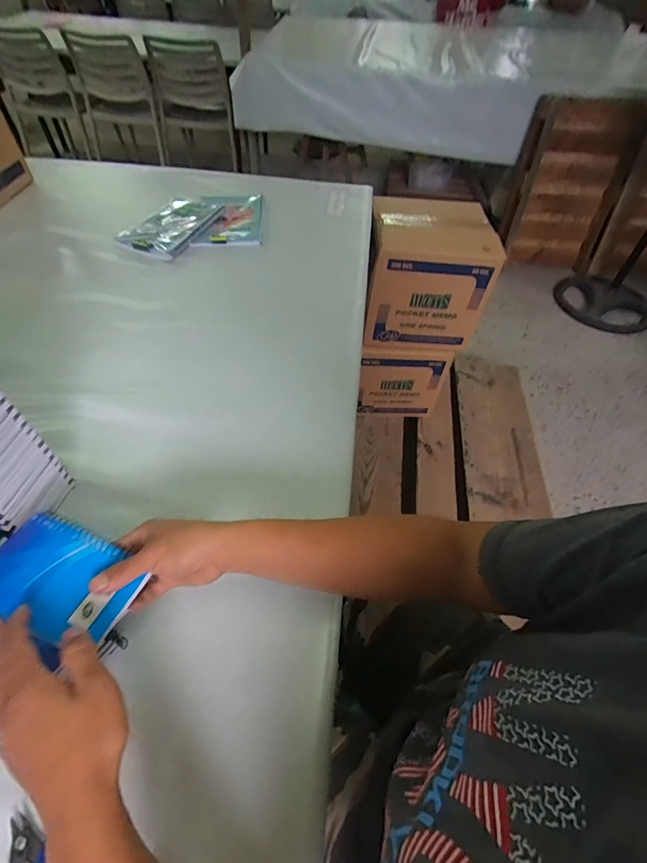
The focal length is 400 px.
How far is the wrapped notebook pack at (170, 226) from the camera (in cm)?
88.7
